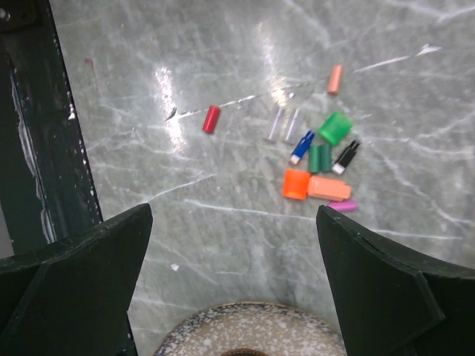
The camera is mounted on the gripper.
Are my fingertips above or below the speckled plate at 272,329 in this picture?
In the picture, the fingertips are above the speckled plate at 272,329.
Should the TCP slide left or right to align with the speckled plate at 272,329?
The answer is right.
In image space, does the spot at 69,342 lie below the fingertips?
Yes.
